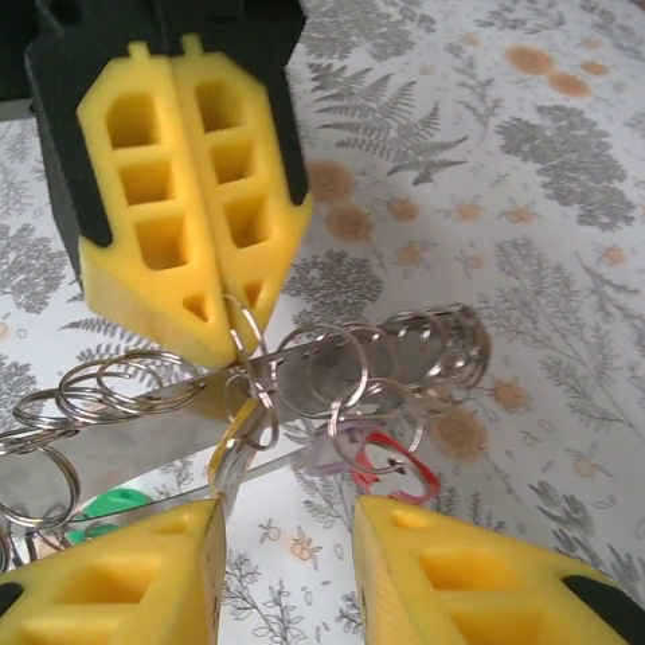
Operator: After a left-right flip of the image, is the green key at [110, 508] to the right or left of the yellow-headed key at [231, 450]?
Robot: right
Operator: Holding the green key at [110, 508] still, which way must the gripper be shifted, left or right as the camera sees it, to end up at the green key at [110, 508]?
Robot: left
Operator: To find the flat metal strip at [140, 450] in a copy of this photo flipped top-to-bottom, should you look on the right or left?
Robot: left
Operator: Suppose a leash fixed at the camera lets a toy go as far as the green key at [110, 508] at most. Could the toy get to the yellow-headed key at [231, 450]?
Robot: yes
